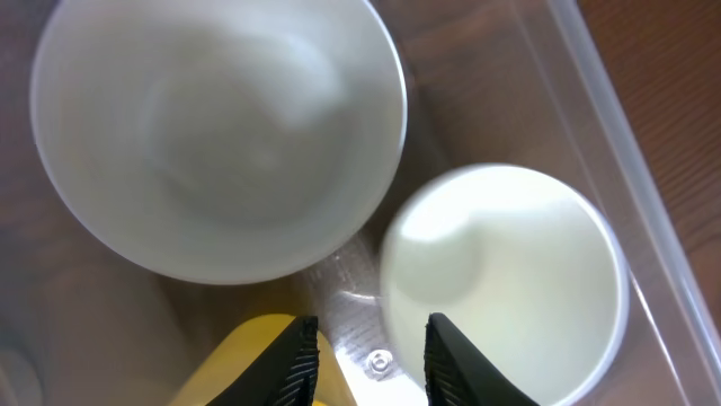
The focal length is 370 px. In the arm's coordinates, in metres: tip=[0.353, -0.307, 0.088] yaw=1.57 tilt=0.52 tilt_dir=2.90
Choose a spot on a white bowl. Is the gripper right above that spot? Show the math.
White bowl: at (219, 106)
Going straight down, the gripper lands at: (335, 278)
Error right in the image ≈ -0.056 m
Error up in the image ≈ 0.082 m
Image right, in the arm's axes = (cos(yaw), sin(yaw)) = (cos(1.57), sin(1.57)) = (0.001, 1.000)
Image up, in the arm's axes = (-sin(yaw), cos(yaw)) = (-1.000, 0.001)
Move = error right × image right + error up × image up = -0.056 × (0.001, 1.000) + 0.082 × (-1.000, 0.001) = (-0.082, -0.056) m
Goal = tip + move = (0.353, -0.307) + (-0.082, -0.056) = (0.271, -0.363) m
Distance to move = √((-0.082)² + (-0.056)²) = 0.099 m
Lined up (within 0.02 m)? 0.099 ≥ 0.02, so no
